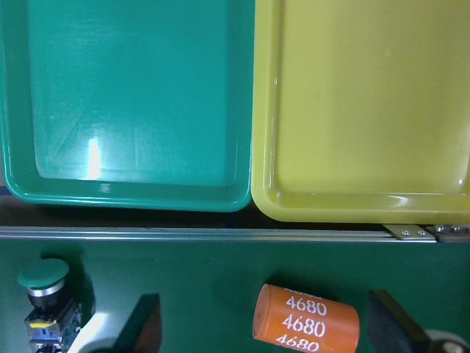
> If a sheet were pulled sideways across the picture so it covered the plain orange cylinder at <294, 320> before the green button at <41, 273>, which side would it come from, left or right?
Right.
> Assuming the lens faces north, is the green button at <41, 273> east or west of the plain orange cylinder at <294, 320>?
West.
